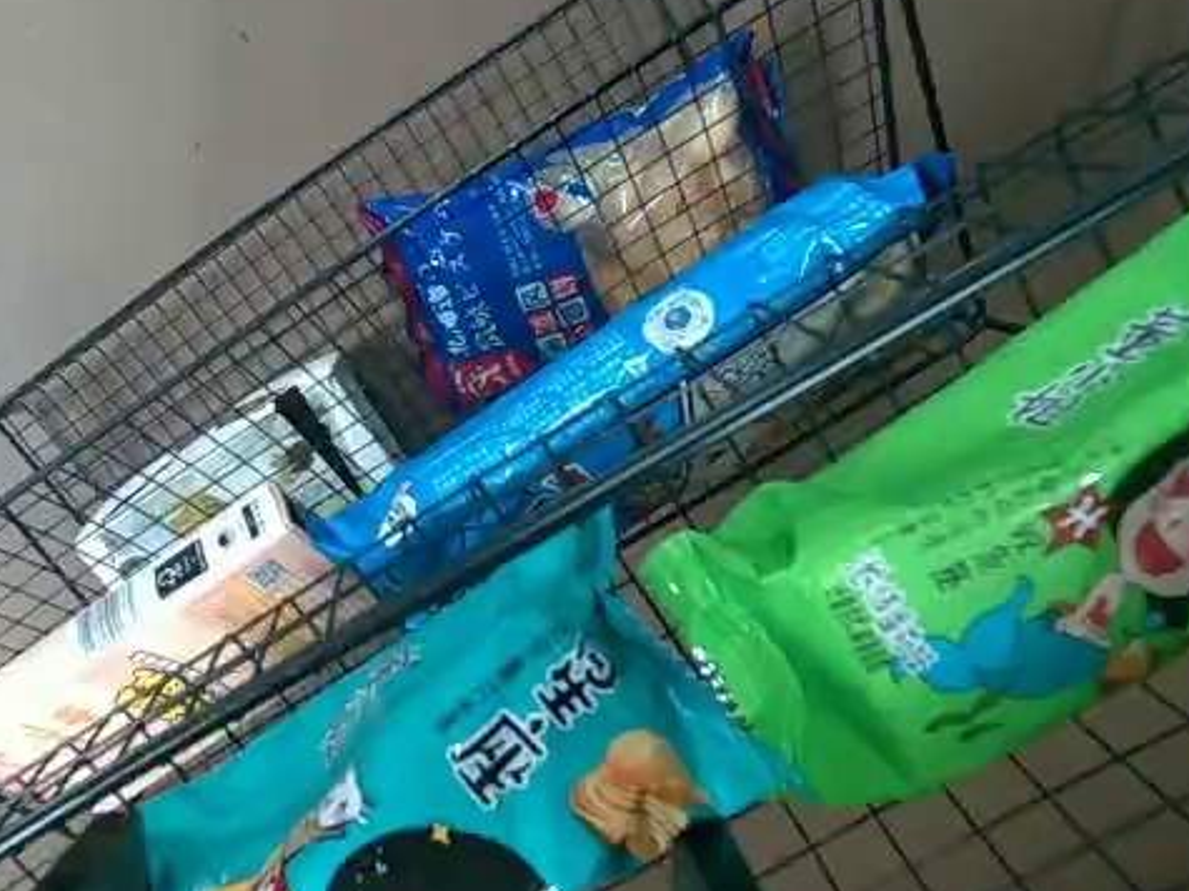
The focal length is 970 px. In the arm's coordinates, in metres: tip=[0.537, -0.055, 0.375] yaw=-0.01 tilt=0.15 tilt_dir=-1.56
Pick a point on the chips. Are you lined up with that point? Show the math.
Chips: at (414, 797)
Going straight down, the gripper lands at: (415, 826)
Error right in the image ≈ 0.002 m
Error up in the image ≈ 0.017 m
Image right, in the arm's axes = (cos(yaw), sin(yaw)) = (cos(-0.01), sin(-0.01)) = (1.000, -0.010)
Image up, in the arm's axes = (-sin(yaw), cos(yaw)) = (0.010, 1.000)
Move = error right × image right + error up × image up = 0.002 × (1.000, -0.010) + 0.017 × (0.010, 1.000) = (0.002, 0.017) m
New position = tip + move = (0.537, -0.055) + (0.002, 0.017) = (0.539, -0.038) m
Distance to move = √(0.002² + 0.017²) = 0.017 m
Lined up (within 0.02 m)? 0.017 < 0.02, so yes
